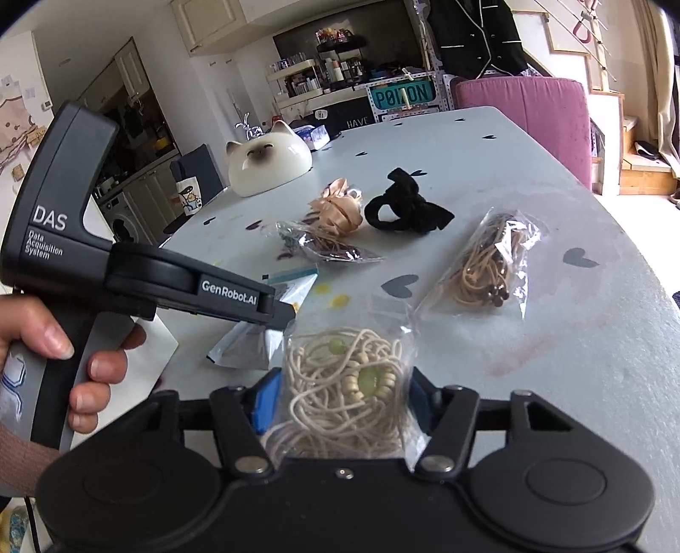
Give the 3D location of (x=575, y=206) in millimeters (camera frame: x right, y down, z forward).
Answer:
(239, -92, 259)

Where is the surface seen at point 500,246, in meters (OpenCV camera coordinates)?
(0.113, -0.036, 0.212)

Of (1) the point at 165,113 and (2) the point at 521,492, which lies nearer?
(2) the point at 521,492

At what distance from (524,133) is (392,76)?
142.3cm

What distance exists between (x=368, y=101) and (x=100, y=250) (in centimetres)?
189.1

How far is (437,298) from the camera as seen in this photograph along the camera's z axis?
0.223m

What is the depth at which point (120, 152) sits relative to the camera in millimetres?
2440

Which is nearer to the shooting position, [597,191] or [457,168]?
[457,168]

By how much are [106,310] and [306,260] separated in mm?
218

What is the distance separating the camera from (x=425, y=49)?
1289 millimetres

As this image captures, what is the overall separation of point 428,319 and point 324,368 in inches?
3.86

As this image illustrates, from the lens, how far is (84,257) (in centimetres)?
9.2

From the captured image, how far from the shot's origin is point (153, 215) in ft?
8.036

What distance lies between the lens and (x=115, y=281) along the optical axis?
101mm

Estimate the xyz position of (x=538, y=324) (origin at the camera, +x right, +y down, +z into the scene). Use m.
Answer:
(0.123, 0.019, 0.176)

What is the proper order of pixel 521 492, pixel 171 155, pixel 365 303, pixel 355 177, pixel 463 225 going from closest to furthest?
pixel 521 492 < pixel 365 303 < pixel 463 225 < pixel 355 177 < pixel 171 155

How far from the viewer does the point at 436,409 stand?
0.303ft

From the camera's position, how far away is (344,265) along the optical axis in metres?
0.294

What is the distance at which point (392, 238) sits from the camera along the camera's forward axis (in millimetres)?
306

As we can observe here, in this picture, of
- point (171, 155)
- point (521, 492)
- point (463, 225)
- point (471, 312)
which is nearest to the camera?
point (521, 492)

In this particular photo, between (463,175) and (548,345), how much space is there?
0.296 m

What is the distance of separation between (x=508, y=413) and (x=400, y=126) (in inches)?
31.81

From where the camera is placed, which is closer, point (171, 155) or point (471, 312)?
point (471, 312)
